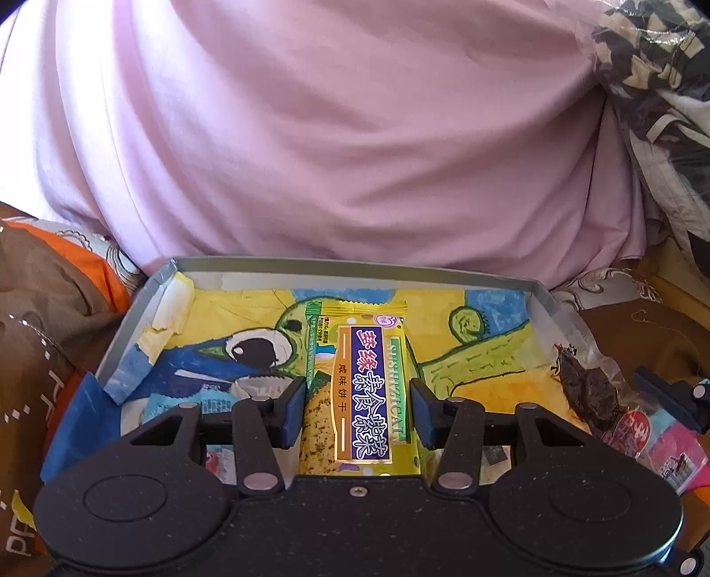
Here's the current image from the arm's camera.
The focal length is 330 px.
> Please identify which of the pink shirt seen at (356,133) and the yellow-green cracker packet seen at (368,391) is nearest the camera.
the yellow-green cracker packet
> Distance of the painted grey tray seen at (356,266) from the lens? No need to be exact.
Maybe 28 cm.
> Assess if the spot at (495,270) is at a larger distance from the camera than the spot at (377,96). Return a boolean.
True
